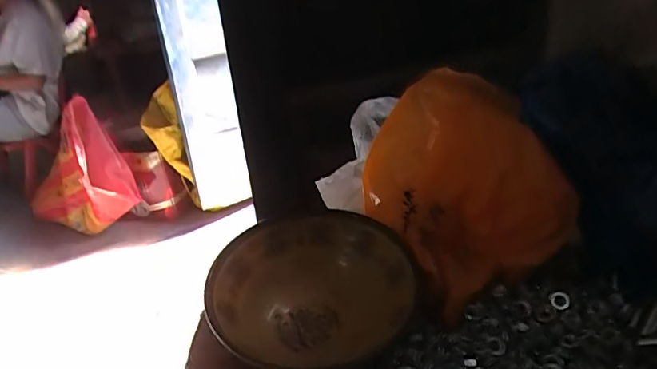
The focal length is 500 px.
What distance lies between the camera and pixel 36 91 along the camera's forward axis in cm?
186.6

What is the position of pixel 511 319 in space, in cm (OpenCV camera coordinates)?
(16.8, 12.5, 45.6)

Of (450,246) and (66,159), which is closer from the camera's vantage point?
(450,246)

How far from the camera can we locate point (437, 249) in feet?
1.47

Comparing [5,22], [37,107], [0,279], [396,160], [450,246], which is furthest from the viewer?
[37,107]

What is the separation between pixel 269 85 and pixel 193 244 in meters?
1.18

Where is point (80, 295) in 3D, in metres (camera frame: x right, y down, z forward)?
(-0.837, 0.376, 1.669)

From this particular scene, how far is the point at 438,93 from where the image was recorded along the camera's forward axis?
459mm

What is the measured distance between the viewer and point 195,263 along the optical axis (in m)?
1.69

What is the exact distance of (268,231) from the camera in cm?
51.9

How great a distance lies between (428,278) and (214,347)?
200 millimetres

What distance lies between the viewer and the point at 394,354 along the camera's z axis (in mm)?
423

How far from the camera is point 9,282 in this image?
1.57m

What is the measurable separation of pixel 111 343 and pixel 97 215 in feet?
1.65

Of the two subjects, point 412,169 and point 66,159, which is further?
point 66,159

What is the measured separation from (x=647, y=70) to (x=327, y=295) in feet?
1.50

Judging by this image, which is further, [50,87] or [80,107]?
[50,87]

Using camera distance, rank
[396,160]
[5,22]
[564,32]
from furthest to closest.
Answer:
[5,22], [564,32], [396,160]

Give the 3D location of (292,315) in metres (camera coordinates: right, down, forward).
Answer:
(-0.035, 0.130, 0.488)

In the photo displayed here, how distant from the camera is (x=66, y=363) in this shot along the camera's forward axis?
1.75 m

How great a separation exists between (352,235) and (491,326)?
0.528 feet

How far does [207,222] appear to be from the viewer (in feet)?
5.37

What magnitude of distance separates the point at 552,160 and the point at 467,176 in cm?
7.4
